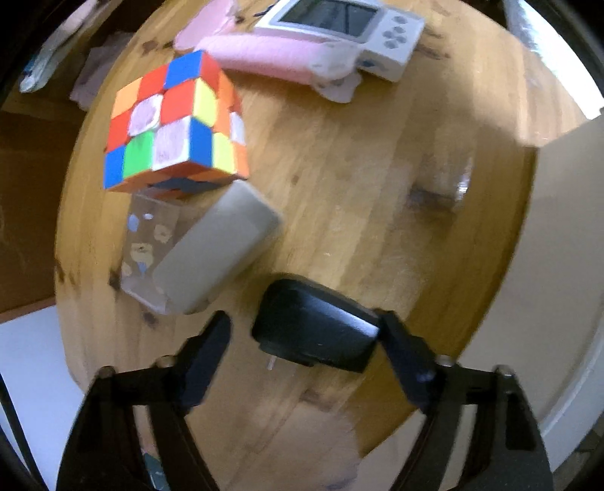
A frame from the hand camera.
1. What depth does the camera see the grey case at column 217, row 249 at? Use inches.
3.4 in.
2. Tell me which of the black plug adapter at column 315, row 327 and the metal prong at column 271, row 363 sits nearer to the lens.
The black plug adapter.
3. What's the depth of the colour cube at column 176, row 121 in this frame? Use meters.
0.066 m.
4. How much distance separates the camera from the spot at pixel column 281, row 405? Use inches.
5.2 in.
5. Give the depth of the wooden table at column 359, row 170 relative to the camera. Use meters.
0.111 m.
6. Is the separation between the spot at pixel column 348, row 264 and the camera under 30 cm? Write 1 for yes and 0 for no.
1
